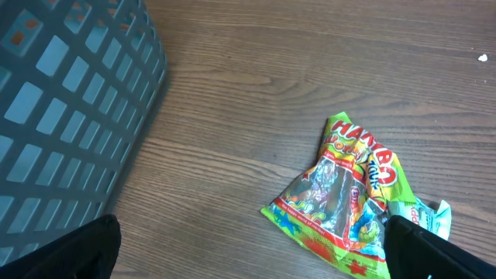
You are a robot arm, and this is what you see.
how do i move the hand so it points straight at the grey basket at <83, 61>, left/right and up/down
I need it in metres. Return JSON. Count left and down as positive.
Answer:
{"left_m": 0.131, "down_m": -0.042}
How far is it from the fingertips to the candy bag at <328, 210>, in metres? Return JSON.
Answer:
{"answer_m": 0.195}
